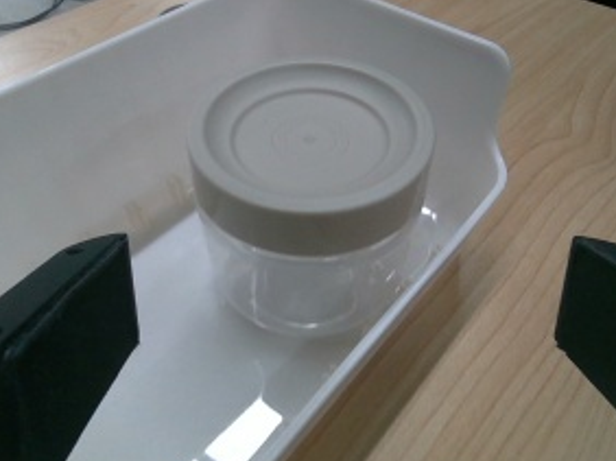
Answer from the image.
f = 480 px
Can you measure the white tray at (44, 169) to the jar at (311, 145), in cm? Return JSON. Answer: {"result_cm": 10.9}
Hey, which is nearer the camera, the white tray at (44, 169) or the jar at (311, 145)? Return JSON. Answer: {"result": "jar"}
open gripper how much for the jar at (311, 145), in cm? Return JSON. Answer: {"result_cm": 6.8}
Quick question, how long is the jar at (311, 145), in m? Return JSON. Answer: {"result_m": 0.107}
